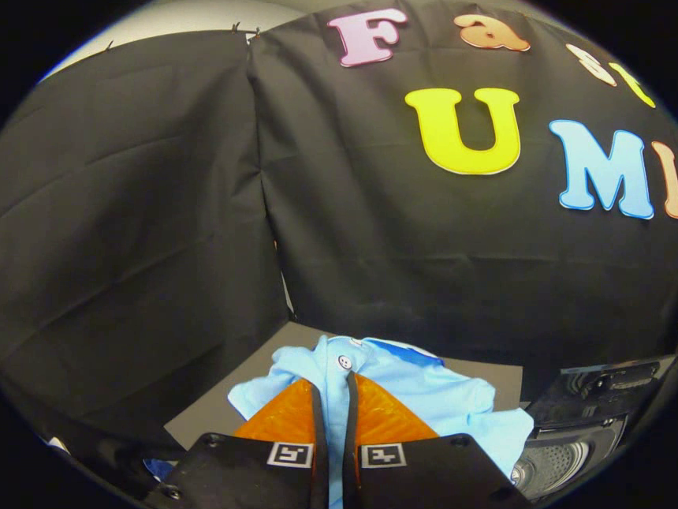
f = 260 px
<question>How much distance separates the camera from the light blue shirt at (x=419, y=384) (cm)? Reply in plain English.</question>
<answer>About 14.2 cm.</answer>
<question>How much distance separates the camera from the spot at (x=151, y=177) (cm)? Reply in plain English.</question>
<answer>About 52.9 cm.</answer>
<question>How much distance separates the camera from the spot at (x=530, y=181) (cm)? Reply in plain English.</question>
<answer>About 53.6 cm.</answer>
